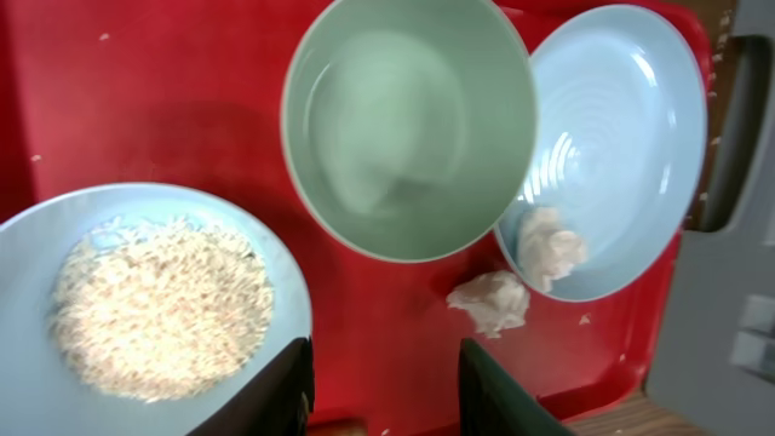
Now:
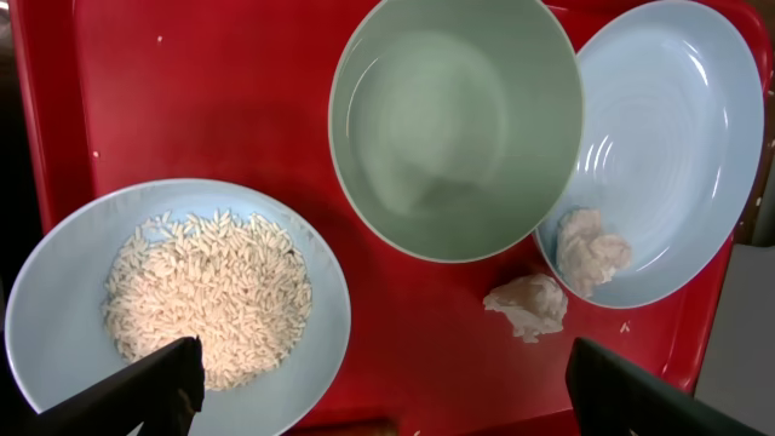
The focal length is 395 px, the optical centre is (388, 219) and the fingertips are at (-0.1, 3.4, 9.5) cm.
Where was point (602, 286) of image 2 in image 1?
[560, 281]
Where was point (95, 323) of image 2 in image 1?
[39, 336]
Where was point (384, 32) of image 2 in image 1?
[341, 29]
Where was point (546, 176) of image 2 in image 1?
[503, 175]
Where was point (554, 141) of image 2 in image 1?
[509, 141]
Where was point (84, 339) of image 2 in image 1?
[27, 353]
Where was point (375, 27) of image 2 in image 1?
[330, 26]
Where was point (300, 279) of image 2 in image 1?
[262, 282]
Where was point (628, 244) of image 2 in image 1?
[584, 240]
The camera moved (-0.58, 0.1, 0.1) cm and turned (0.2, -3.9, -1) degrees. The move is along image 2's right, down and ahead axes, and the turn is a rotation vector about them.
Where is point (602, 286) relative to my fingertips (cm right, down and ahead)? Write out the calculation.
Match in image 1: (560, 281)
Lens distortion: small
Without the rotation = (560, 281) rotated by (-0.2, 3.9, 1) degrees = (592, 288)
Shift in x = 592 - 602 = -10 px
Pixels from centre = 592 - 388 = 204 px
Depth = (focal length * move right - pixels from centre * move ahead) / shift = (395 * (-0.58) - 204 * 0.1) / (-10) = (-229.1 - 20.4) / (-10) = -249.5 / (-10) = 24.9 cm
Right of the camera = (x - centre x) * depth / focal length = (602 - 388) * 24.9 / 395 = 13.5 cm
Down from the camera = (y - centre y) * depth / focal length = (286 - 219) * 24.9 / 395 = 4.2 cm
From the fingertips = (right, down, depth) - fingertips = (13.5, 4.2, 24.9) - (-0.1, 3.4, 9.5) = (13.6, 0.8, 15.4) cm
Would closing now pinch that exact spot? no
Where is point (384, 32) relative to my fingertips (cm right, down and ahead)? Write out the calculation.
Match in image 1: (341, 29)
Lens distortion: small
Without the rotation = (341, 29) rotated by (-0.2, 3.9, 1) degrees = (371, 31)
Shift in x = 371 - 384 = -13 px
Pixels from centre = 371 - 388 = -17 px
Depth = (focal length * move right - pixels from centre * move ahead) / shift = (395 * (-0.58) - (-17) * 0.1) / (-13) = (-229.1 - (-1.7)) / (-13) = -227.4 / (-13) = 17.5 cm
Right of the camera = (x - centre x) * depth / focal length = (384 - 388) * 17.5 / 395 = -0.2 cm
Down from the camera = (y - centre y) * depth / focal length = (32 - 219) * 17.5 / 395 = -8.3 cm
From the fingertips = (right, down, depth) - fingertips = (-0.2, -8.3, 17.5) - (-0.1, 3.4, 9.5) = (-0.1, -11.7, 8.0) cm
Would closing now pinch that exact spot? no
